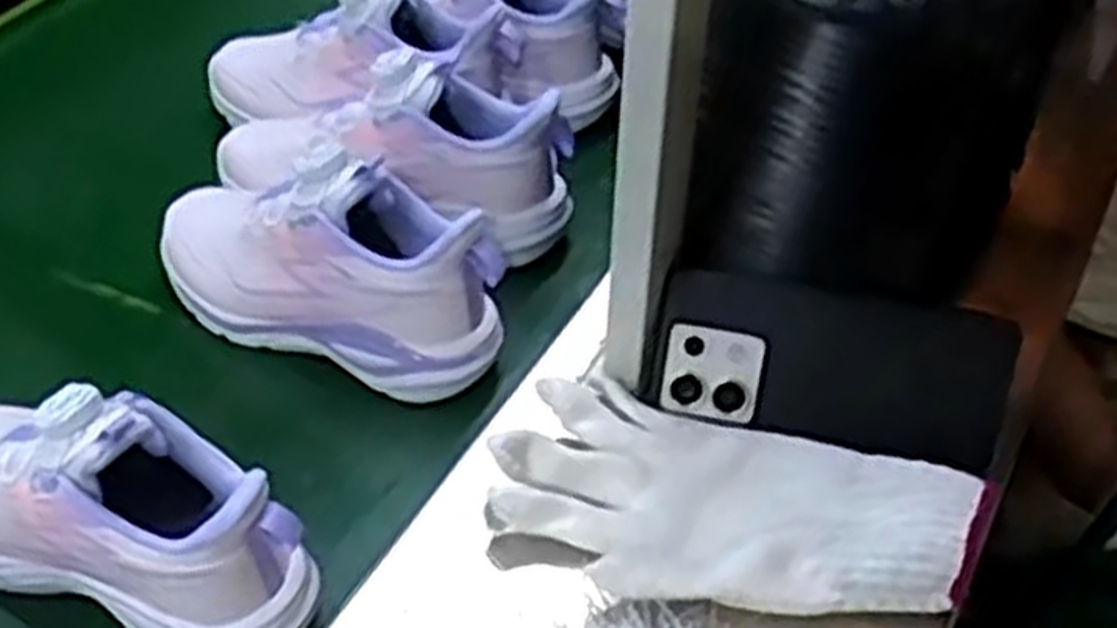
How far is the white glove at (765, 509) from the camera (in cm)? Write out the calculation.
Edge pixels: (487, 445), (961, 573)
Actual size across the line of sight ≈ 21.9 cm
Apparent size = √((961 − 487)² + (573 − 445)²) = 491 px
Focal length ≈ 1220 px
Depth = focal length × actual size ÷ apparent size = 1220 × 21.9 ÷ 491 = 54.4 cm
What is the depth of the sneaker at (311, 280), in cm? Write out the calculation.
Edge pixels: (164, 212), (503, 330)
Actual size across the line of sight ≈ 19.9 cm
Apparent size = √((503 − 164)² + (330 − 212)²) = 359 px
Depth = focal length × actual size ÷ apparent size = 1220 × 19.9 ÷ 359 = 67.6 cm
